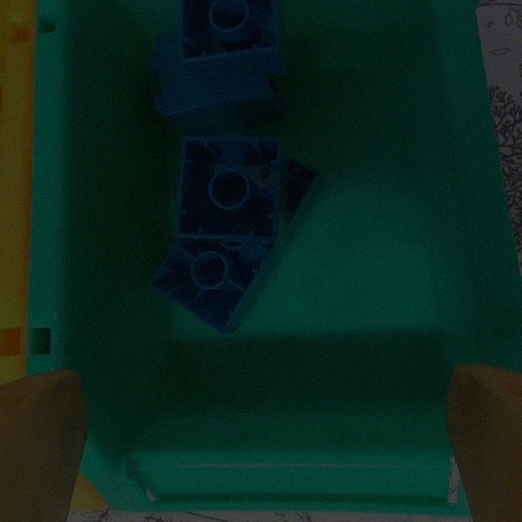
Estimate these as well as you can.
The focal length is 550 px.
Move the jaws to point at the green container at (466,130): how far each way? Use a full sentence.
Lining the jaws up with the green container at (466,130) requires a translation of 1.9 inches right and 1.2 inches up.

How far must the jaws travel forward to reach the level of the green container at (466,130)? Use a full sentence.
The fingertips would come level with the green container at (466,130) after a forward move of 2.0 inches.

